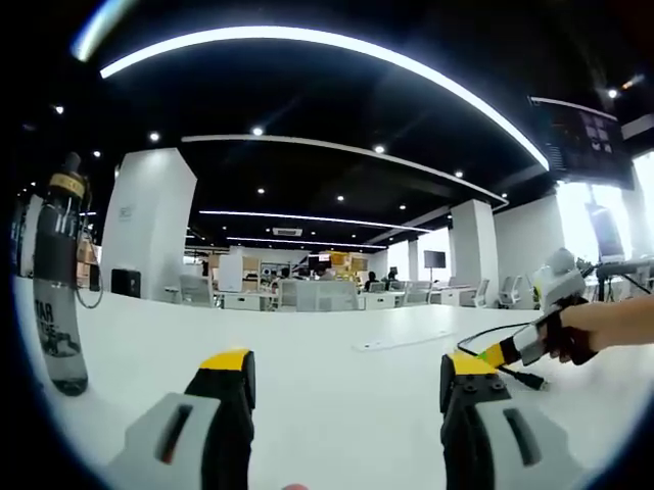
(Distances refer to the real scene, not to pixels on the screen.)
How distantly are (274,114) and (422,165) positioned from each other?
2.317 meters

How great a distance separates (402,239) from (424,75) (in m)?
4.992

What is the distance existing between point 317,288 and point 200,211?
4.880 m

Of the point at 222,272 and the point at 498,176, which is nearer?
the point at 222,272

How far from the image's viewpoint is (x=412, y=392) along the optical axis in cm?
22.5

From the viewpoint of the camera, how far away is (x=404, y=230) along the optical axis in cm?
578.3

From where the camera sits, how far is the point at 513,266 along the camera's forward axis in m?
4.053

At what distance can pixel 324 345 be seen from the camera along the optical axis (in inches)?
17.76

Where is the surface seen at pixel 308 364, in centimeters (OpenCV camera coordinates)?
(-6.1, 19.5, 33.0)

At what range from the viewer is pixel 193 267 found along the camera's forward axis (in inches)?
77.88

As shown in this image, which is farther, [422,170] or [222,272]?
[422,170]

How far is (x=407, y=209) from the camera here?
16.825 feet

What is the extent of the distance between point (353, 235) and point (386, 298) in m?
3.368

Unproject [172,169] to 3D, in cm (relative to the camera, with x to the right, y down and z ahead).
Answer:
(-219.1, -103.9, 194.9)

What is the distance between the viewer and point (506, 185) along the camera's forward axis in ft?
11.170

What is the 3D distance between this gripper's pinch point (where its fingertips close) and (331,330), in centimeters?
51.6

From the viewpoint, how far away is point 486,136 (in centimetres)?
227.9

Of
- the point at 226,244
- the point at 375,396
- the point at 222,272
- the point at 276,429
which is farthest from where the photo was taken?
the point at 226,244

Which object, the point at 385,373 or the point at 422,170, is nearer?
the point at 385,373

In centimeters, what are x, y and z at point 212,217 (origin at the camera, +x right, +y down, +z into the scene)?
(-352.7, -89.3, 495.2)

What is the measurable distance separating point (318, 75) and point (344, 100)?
486 mm

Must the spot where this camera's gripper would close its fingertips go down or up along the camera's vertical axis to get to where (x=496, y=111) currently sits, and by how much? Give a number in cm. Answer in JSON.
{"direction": "up", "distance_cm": 150.3}

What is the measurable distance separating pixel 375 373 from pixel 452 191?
15.167ft

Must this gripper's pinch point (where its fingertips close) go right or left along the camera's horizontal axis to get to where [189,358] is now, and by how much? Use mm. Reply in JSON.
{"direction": "left", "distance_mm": 262}

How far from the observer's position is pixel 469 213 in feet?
12.719

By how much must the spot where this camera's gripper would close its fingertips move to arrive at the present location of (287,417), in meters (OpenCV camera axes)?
(-0.056, 0.123, 0.046)

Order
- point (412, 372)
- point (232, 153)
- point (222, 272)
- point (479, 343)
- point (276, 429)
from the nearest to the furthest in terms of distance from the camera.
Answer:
point (276, 429) → point (412, 372) → point (479, 343) → point (222, 272) → point (232, 153)
